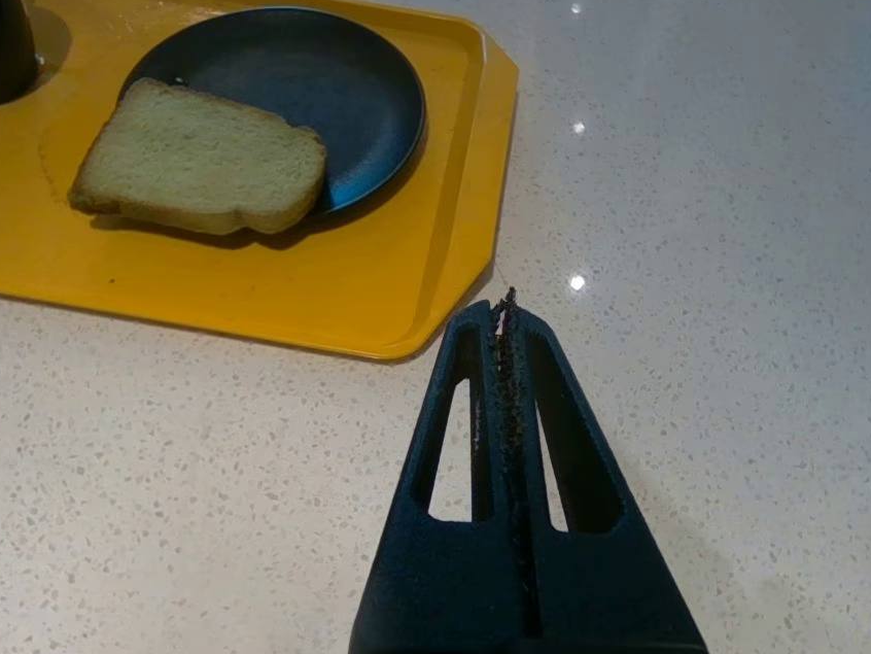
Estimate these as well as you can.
[request] What is the longest measurement of the pale green bread slice?
[A] 0.14 m
[B] 0.24 m
[reply] A
[request] checking depth order, the pale green bread slice or the round black plate nearer the camera?
[A] the round black plate
[B] the pale green bread slice
[reply] B
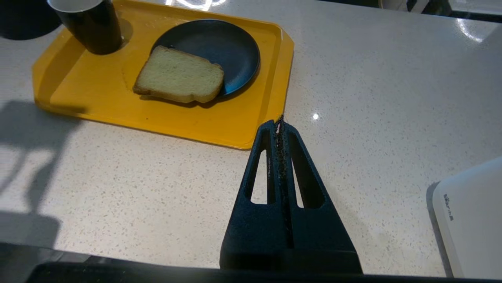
[request] checking depth order, the pale green bread slice or the round black plate nearer the camera?
[A] the round black plate
[B] the pale green bread slice
[reply] B
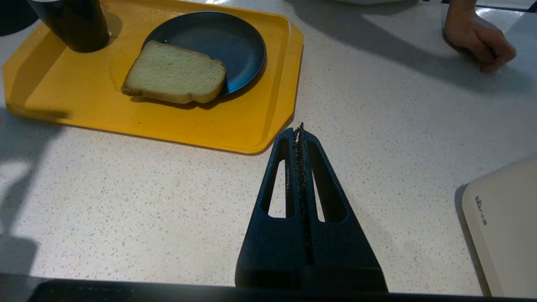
[request] checking depth order, the pale green bread slice or the round black plate nearer the camera?
[A] the pale green bread slice
[B] the round black plate
[reply] A
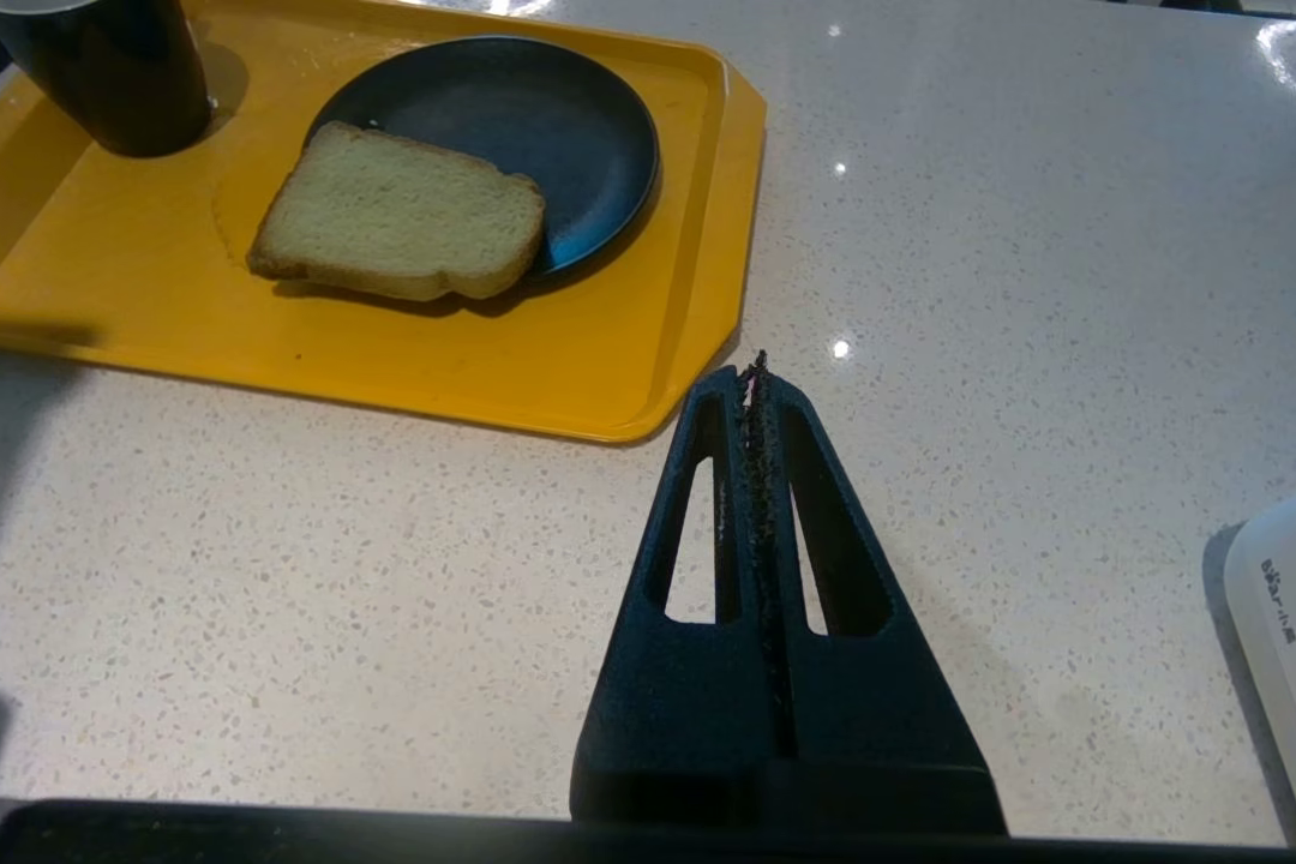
[request] checking depth order, the pale green bread slice or the round black plate nearer the camera?
[A] the pale green bread slice
[B] the round black plate
[reply] A
